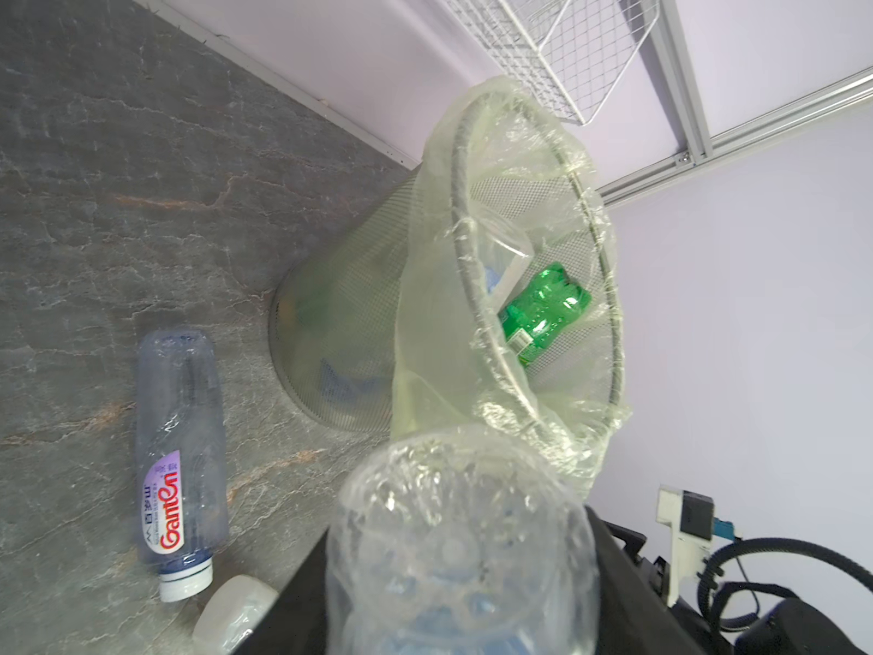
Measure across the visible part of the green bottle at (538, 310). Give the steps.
Actual size ≈ 5.6 cm
Edge pixels: (520, 293), (561, 333)
Size in pixels = √((561 − 520)² + (333 − 293)²) = 57 px
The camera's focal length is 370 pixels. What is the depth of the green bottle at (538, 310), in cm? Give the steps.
Distance from the camera = focal length × actual size ÷ size in pixels = 370 × 5.6 ÷ 57 = 36.4 cm
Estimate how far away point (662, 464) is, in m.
0.685
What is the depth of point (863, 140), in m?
0.569
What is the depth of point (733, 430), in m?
0.627
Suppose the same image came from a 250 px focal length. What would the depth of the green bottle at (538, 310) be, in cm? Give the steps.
Distance from the camera = focal length × actual size ÷ size in pixels = 250 × 5.6 ÷ 57 = 24.6 cm
